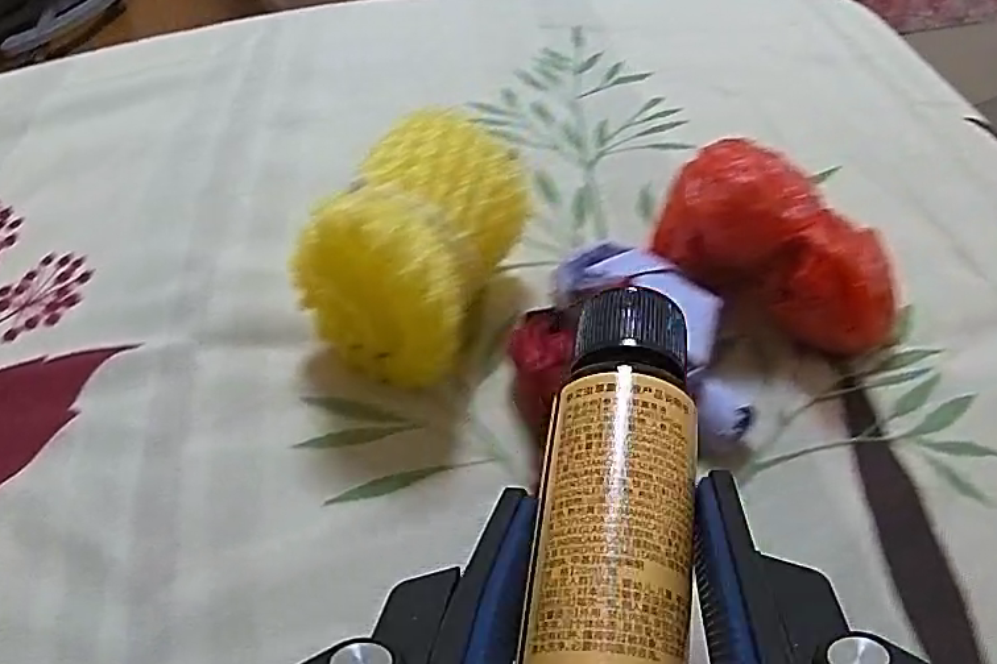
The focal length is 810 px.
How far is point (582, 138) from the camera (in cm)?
30.3
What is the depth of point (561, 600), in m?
0.099
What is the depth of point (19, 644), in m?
0.142
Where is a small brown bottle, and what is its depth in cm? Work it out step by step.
Position in the image: (608, 530)
Opposite edges: (540, 501), (693, 516)
Apparent size = sqrt((693 - 540)**2 + (516 - 501)**2) = 154 px
Actual size ~ 2.2 cm
Depth = focal length * actual size / apparent size = 810 * 2.2 / 154 = 11.6 cm
